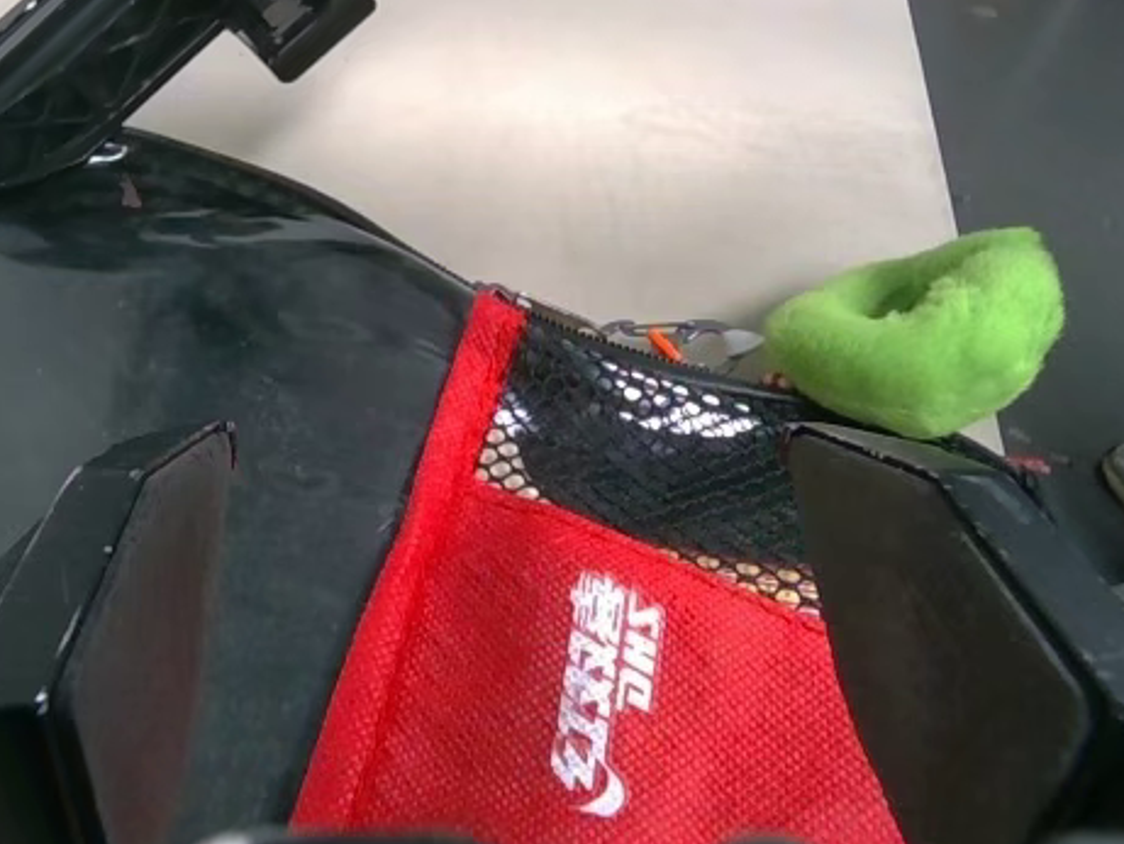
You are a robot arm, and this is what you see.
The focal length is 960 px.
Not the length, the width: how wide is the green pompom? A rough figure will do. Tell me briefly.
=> roughly 5 cm
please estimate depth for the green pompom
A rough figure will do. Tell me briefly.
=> I'd estimate 18 cm.
